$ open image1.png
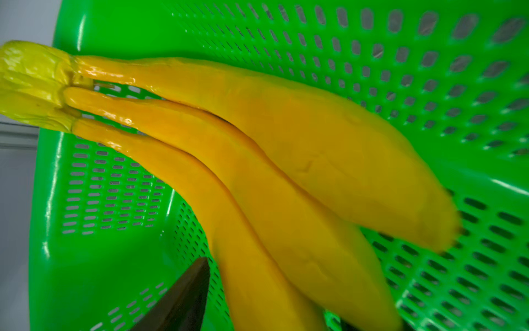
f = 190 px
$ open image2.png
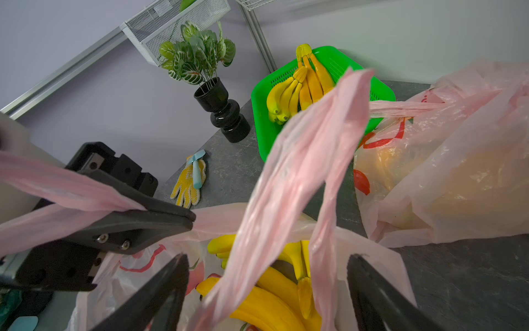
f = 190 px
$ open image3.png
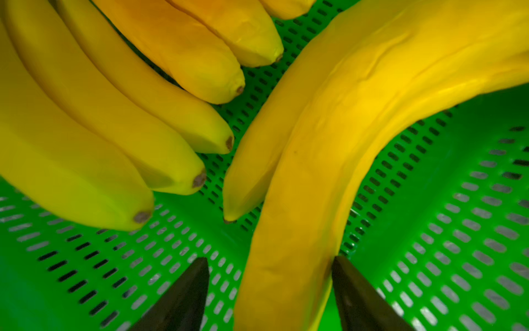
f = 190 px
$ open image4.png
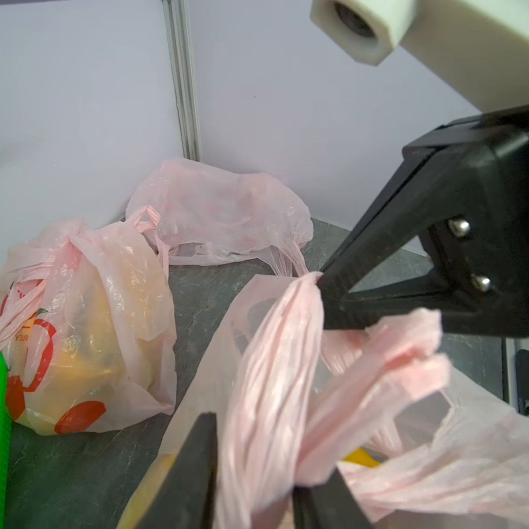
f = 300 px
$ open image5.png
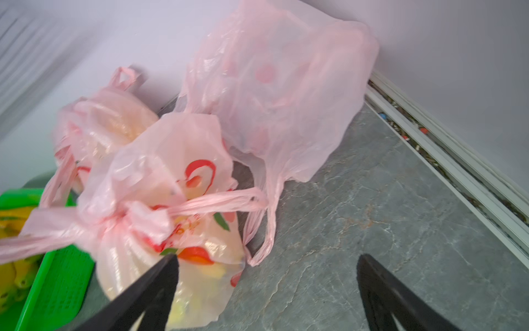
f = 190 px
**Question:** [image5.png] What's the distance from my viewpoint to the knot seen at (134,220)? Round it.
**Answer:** 18cm

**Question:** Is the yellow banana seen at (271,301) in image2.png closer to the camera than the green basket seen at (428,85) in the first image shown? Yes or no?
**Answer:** no

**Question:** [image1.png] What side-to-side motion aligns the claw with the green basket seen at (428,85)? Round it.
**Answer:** 7cm to the right

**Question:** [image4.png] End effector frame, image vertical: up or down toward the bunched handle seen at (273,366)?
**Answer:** up

